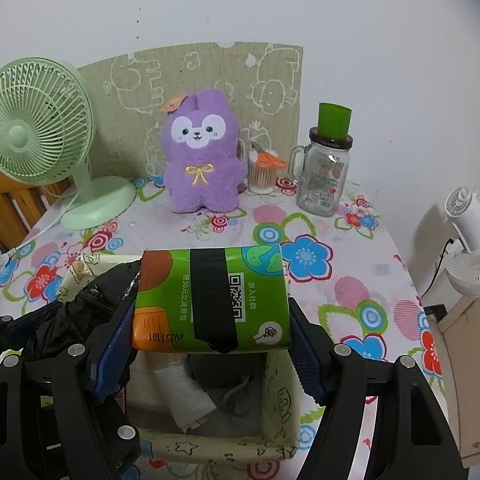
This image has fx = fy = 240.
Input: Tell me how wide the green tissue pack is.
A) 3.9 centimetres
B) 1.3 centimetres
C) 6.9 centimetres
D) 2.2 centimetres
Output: C
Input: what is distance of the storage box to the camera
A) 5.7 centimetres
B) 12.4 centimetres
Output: B
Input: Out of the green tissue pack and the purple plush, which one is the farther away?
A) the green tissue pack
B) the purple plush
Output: B
